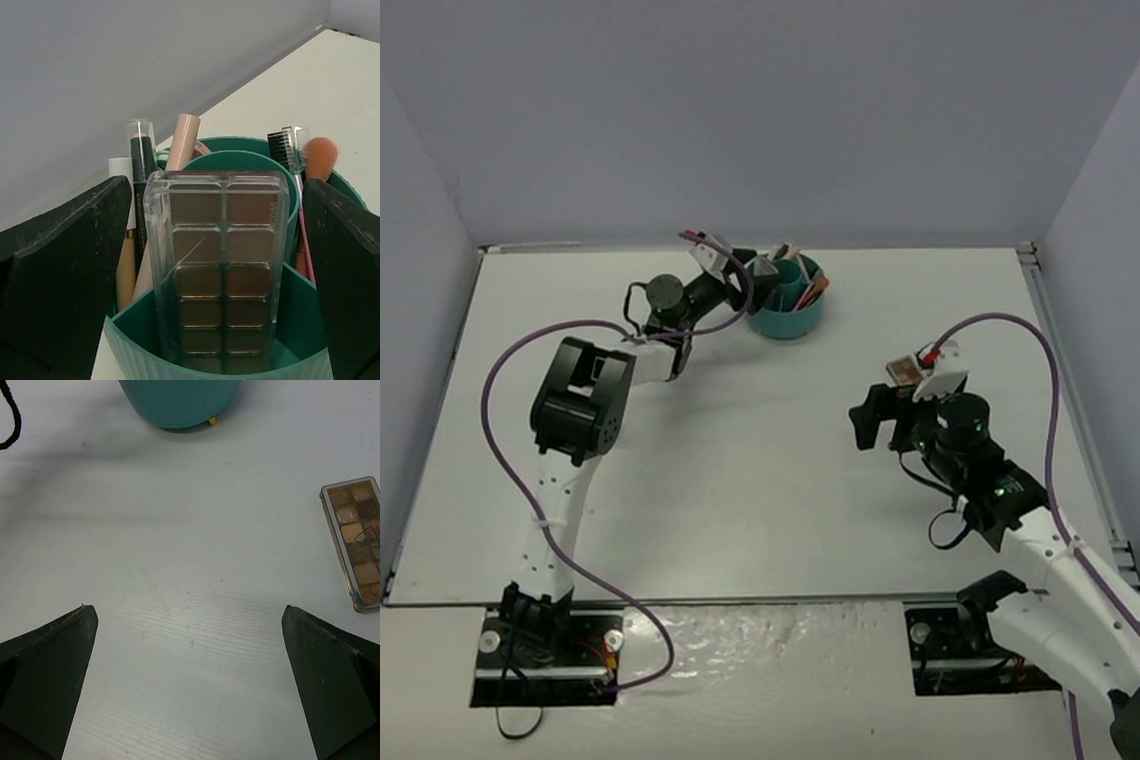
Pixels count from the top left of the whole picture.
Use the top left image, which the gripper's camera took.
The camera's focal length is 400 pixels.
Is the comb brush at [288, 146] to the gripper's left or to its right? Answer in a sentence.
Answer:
The side of the gripper that the comb brush at [288, 146] is on is the right.
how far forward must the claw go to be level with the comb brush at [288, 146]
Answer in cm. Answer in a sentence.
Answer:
Looking down the gripper's axis, the fingertips are behind the comb brush at [288, 146] by 6.7 cm.
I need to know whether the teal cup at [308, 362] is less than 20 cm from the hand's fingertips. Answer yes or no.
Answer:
Yes
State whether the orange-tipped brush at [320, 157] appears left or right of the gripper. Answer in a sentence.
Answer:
Relative to the end effector, the orange-tipped brush at [320, 157] falls on the right.
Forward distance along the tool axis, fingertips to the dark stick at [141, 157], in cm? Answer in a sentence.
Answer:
For the fingertips to be even with the dark stick at [141, 157], the arm must advance 6.1 cm.
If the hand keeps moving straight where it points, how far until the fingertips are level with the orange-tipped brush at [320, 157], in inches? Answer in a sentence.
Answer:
Along where the gripper points, the separation between its tips and the orange-tipped brush at [320, 157] is 2.3 in.
